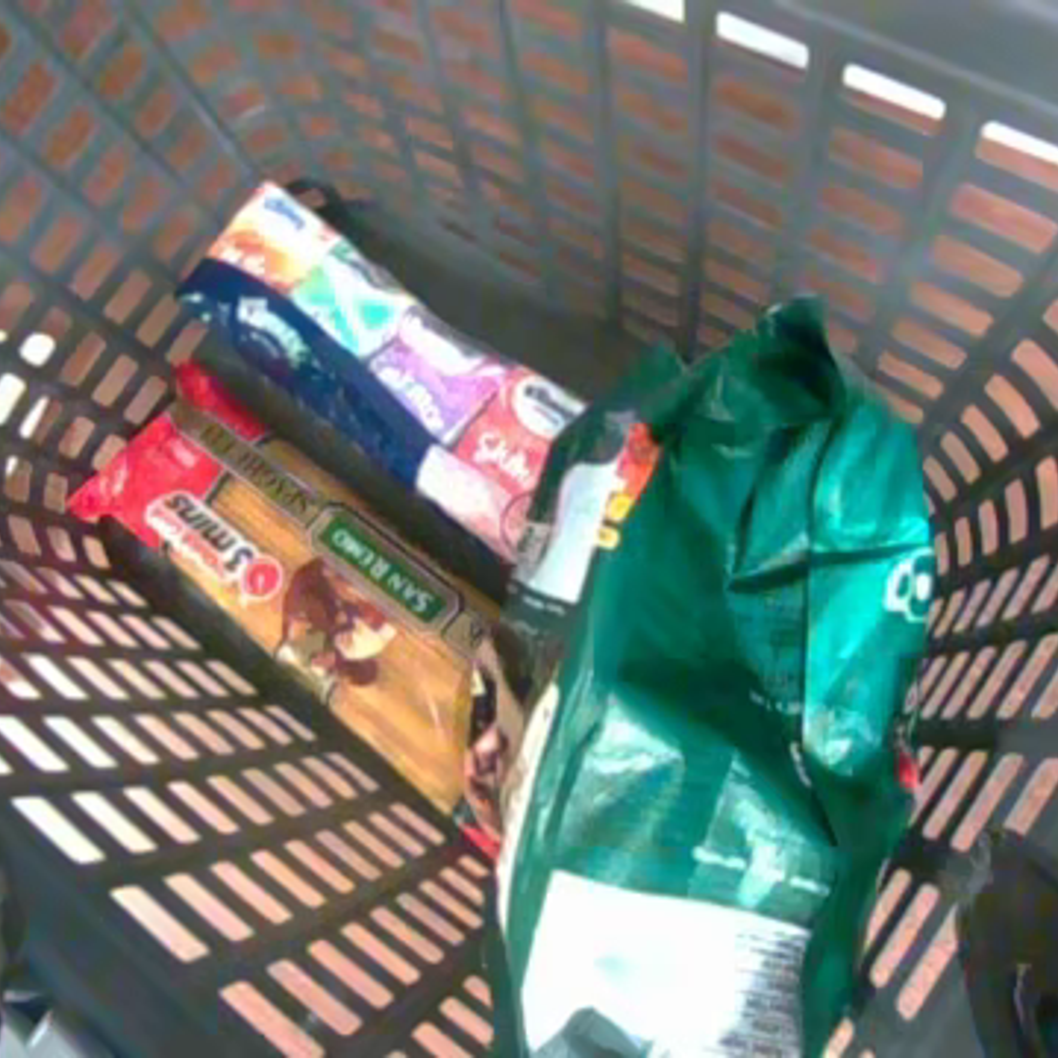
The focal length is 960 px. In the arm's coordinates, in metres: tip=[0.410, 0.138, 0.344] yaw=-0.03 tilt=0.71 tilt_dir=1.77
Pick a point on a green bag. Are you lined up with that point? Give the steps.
Green bag: at (706, 803)
Spot straight below the gripper: (590, 827)
Error right in the image ≈ 0.024 m
Error up in the image ≈ 0.005 m
Image right, in the arm's axes = (cos(yaw), sin(yaw)) = (cos(-0.03), sin(-0.03)) = (1.000, -0.030)
Image up, in the arm's axes = (-sin(yaw), cos(yaw)) = (0.030, 1.000)
Move = error right × image right + error up × image up = 0.024 × (1.000, -0.030) + 0.005 × (0.030, 1.000) = (0.024, 0.004) m
Target = tip + move = (0.410, 0.138) + (0.024, 0.004) = (0.434, 0.142) m
Length of the move = √(0.024² + 0.004²) = 0.024 m
Lined up (within 0.02 m)? 0.024 ≥ 0.02, so no
